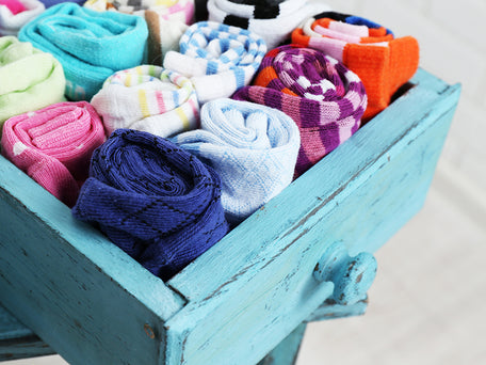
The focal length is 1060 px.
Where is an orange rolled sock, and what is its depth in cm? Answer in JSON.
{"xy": [363, 53], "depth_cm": 67.5}
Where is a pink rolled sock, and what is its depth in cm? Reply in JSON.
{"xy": [54, 145], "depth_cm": 62.5}
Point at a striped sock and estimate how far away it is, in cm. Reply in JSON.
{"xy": [310, 98], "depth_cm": 64.6}
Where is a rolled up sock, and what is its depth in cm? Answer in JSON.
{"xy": [152, 201], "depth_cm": 55.3}
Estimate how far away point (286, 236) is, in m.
0.590
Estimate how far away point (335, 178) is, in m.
0.626
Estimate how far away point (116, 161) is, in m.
0.583
